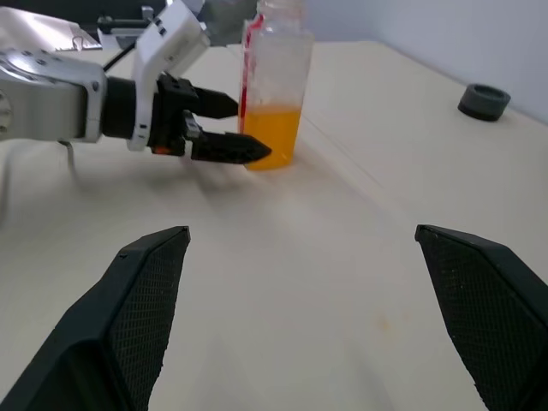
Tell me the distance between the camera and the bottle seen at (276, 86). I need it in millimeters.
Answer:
294 millimeters
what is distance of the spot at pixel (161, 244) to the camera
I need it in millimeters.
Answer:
83 millimeters
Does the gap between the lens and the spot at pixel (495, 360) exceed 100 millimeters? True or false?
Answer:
false
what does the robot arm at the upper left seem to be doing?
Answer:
gripping or reaching for a bottle
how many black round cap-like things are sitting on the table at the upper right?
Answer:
one
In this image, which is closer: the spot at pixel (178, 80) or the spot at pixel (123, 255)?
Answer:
the spot at pixel (123, 255)
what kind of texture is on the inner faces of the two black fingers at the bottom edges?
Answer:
a fine grid texture
